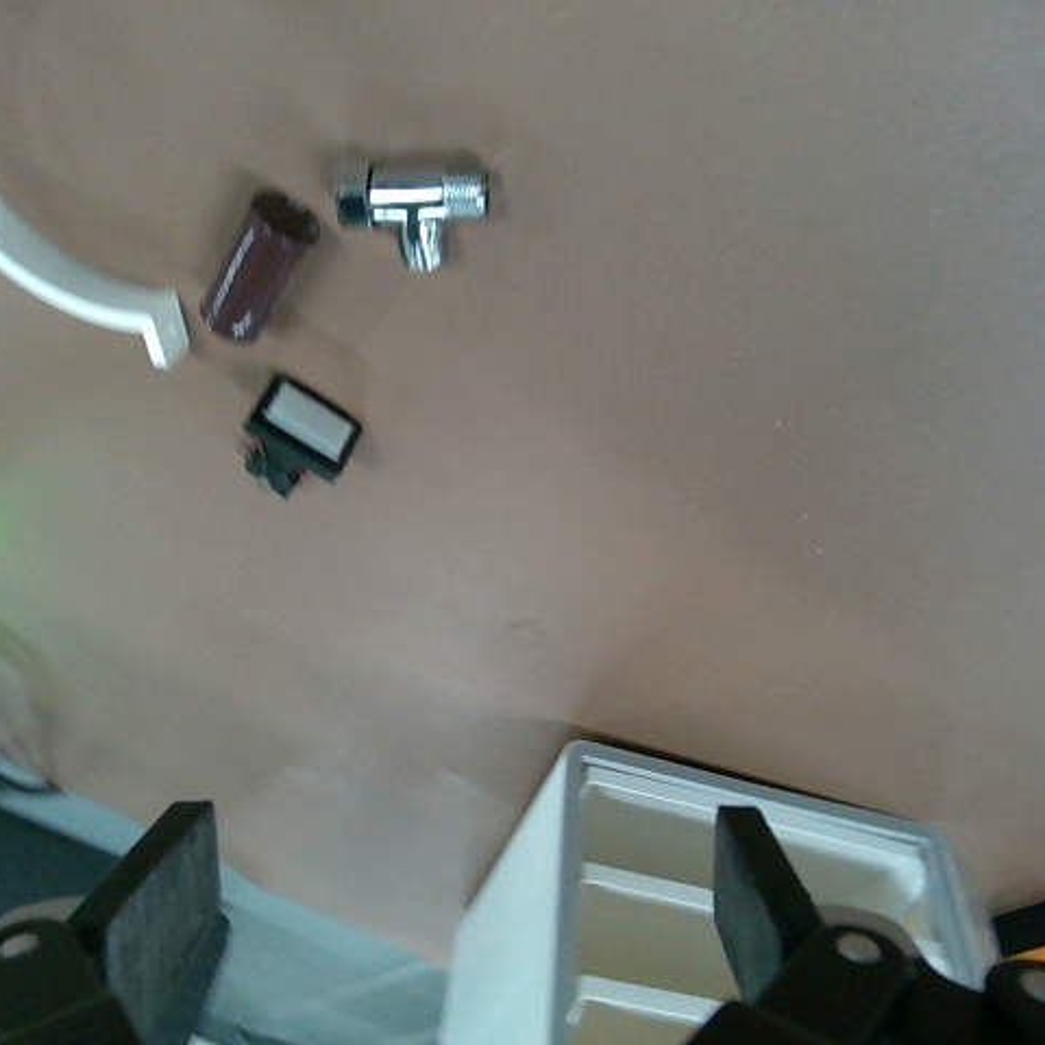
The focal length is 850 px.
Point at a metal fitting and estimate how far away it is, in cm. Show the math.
Position in the image: (416, 201)
Edges: (407, 266), (413, 168)
Size in the image = sqrt((413 - 407)^2 + (266 - 168)^2) = 98 px
Real size ≈ 3.7 cm
Depth = focal length * real size / size in the image = 850 * 3.7 / 98 = 32.1 cm
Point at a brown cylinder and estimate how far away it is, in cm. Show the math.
Position in the image: (277, 238)
Edges: (226, 337), (294, 200)
Size in the image = sqrt((294 - 226)^2 + (337 - 200)^2) = 153 px
Real size ≈ 6.5 cm
Depth = focal length * real size / size in the image = 850 * 6.5 / 153 = 36.1 cm
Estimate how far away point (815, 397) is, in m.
0.375
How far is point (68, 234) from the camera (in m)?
0.372
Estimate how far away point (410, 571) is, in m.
0.491
